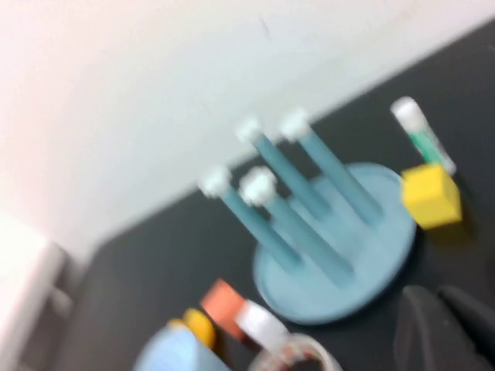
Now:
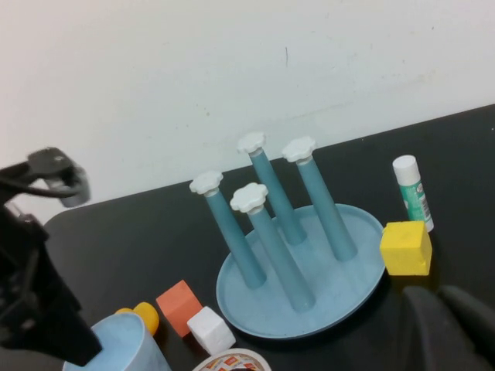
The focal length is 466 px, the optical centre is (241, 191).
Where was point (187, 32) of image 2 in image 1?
[160, 36]
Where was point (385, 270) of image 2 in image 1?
[416, 223]
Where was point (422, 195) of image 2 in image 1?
[434, 137]
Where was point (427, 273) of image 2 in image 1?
[460, 219]
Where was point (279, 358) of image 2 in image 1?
[333, 335]
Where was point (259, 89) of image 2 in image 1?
[246, 71]
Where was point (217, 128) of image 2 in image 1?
[216, 121]
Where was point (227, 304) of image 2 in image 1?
[270, 293]
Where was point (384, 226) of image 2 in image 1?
[403, 179]
